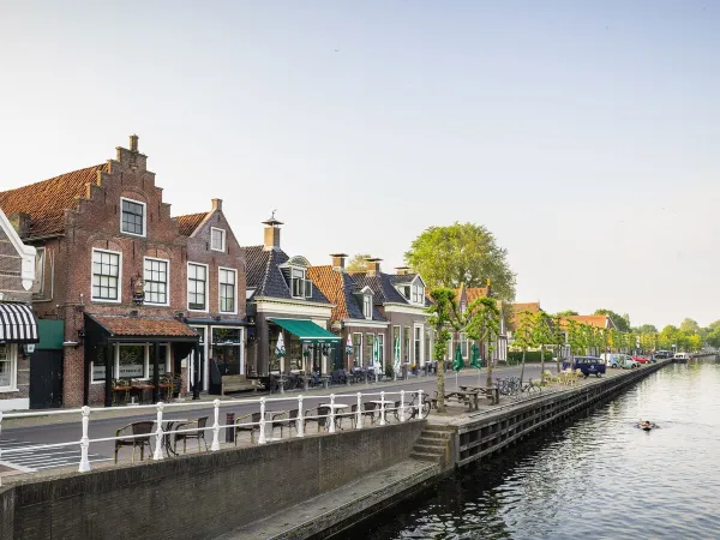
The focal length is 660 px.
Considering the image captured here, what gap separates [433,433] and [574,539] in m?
7.35

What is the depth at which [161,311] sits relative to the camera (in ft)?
105

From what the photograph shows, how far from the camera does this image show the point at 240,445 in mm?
15188

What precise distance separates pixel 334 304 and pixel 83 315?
72.3ft

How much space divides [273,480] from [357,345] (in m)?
34.6

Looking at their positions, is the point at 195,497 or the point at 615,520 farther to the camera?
the point at 615,520

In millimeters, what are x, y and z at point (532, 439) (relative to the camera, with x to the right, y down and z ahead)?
(8756, 8634, 33438)

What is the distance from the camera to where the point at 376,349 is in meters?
52.4

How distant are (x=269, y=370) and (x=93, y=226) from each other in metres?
14.8

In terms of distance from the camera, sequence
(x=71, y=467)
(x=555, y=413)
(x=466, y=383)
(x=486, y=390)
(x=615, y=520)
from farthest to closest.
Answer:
(x=466, y=383) → (x=555, y=413) → (x=486, y=390) → (x=615, y=520) → (x=71, y=467)

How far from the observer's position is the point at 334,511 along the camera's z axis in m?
16.1

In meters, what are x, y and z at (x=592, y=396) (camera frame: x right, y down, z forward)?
(18.45, 10.06, 52.25)

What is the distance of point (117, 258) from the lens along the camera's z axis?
30.0m

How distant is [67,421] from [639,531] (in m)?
18.5

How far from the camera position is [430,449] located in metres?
22.9

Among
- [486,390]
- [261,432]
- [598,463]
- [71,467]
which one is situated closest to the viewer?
[71,467]

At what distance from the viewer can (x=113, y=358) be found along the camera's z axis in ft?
96.0

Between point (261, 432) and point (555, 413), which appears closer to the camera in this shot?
point (261, 432)

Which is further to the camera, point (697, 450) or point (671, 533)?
point (697, 450)

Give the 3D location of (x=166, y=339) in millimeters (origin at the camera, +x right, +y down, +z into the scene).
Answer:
(-8873, 3159, 30109)

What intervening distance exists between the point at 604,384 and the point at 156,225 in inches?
1664

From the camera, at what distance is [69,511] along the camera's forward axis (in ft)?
35.3

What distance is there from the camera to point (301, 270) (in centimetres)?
4291
